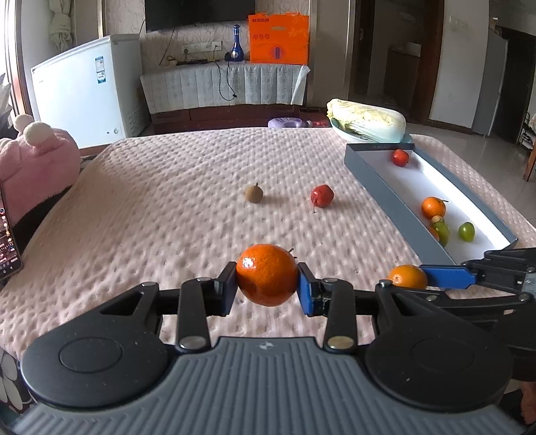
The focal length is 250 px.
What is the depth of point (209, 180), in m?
0.410
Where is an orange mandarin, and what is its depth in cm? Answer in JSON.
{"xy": [267, 275], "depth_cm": 13.2}
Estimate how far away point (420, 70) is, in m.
2.052
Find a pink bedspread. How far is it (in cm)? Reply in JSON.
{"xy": [167, 207], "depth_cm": 35.1}
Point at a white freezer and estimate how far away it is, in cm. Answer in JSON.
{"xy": [87, 100], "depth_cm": 133.7}
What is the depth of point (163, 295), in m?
0.092
